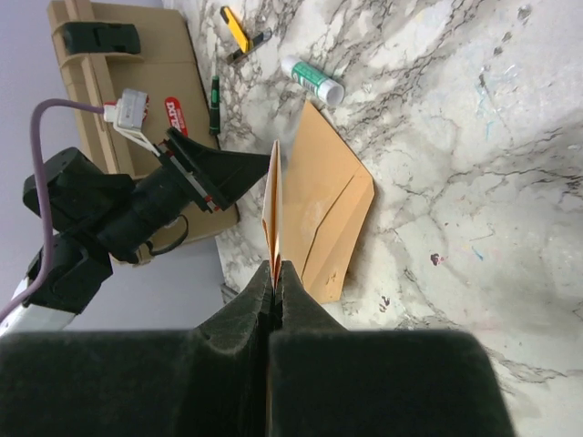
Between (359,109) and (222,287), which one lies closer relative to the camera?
(359,109)

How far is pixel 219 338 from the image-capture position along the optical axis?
2.81 inches

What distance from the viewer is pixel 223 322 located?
0.08m

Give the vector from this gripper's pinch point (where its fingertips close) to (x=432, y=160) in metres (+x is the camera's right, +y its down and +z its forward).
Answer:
(0.099, -0.060, 0.092)

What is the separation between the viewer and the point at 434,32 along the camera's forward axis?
8.53 inches

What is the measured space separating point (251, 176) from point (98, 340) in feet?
1.22

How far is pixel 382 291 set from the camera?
0.32 metres

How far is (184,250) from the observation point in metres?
0.87

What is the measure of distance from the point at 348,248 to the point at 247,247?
33.9 centimetres

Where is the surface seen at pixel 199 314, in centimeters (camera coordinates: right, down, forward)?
(-23.7, 23.3, 88.8)

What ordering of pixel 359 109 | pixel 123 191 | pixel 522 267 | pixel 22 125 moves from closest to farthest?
pixel 522 267, pixel 359 109, pixel 123 191, pixel 22 125

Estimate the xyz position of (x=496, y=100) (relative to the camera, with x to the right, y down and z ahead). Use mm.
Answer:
(110, -66, 193)

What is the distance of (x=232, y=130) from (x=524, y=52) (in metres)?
0.45

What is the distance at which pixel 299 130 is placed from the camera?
0.38 metres

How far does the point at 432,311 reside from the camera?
273 mm

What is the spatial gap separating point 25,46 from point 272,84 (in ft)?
2.08

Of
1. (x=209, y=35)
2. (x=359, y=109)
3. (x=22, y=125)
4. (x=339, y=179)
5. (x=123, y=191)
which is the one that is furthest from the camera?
(x=22, y=125)

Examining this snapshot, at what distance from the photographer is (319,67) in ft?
1.08

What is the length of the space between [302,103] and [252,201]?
22.7 centimetres

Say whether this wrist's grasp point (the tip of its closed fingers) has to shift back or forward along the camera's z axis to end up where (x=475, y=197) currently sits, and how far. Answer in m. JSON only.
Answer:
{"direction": "forward", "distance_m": 0.070}

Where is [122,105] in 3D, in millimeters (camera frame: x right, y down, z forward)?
(-180, -121, 371)

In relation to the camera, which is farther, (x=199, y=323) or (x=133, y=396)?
(x=199, y=323)

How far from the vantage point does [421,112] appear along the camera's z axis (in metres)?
0.24

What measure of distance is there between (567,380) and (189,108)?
616 mm

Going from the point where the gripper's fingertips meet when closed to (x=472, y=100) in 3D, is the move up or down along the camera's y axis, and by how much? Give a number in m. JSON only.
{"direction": "up", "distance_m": 0.090}

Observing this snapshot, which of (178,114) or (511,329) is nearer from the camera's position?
(511,329)

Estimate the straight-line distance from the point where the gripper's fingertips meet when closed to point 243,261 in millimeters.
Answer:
548
